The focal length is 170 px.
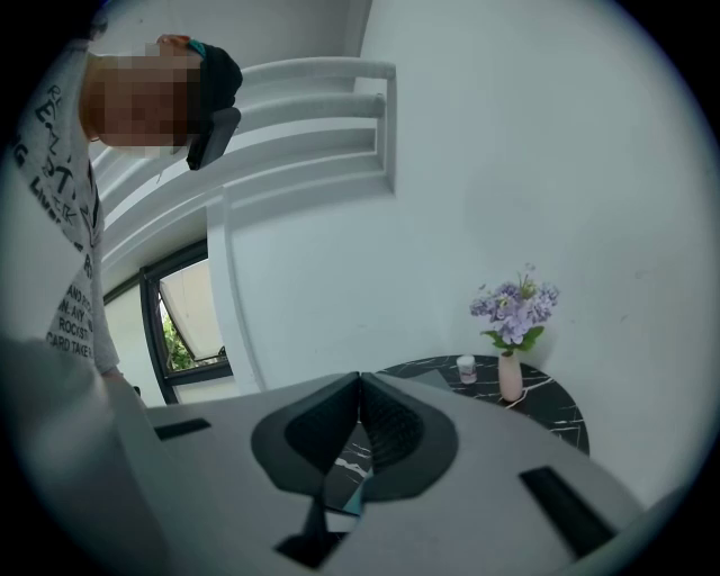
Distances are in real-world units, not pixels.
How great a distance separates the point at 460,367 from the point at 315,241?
806 millimetres

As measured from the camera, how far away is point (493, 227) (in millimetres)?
421

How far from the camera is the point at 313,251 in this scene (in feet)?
2.646

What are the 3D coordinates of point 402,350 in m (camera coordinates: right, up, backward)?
(0.199, -0.322, -0.817)

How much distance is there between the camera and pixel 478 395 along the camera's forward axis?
37.0 centimetres

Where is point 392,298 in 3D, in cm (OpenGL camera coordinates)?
(14.7, -5.9, -84.4)

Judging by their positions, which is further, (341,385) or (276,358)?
(276,358)

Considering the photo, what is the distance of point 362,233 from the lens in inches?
34.10

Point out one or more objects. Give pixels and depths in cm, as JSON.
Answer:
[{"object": "small pink pot", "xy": [466, 368], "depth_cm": 44.0}]

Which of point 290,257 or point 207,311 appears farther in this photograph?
point 207,311

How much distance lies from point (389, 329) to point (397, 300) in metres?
0.147

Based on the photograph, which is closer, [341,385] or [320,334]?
[341,385]

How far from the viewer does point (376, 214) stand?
0.897 meters

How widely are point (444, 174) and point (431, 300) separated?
61.2 centimetres

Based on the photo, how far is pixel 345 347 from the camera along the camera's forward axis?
77.2 centimetres

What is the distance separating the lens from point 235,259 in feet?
2.392

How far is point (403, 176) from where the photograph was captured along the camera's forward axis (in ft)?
2.577

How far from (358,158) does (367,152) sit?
0.092 m
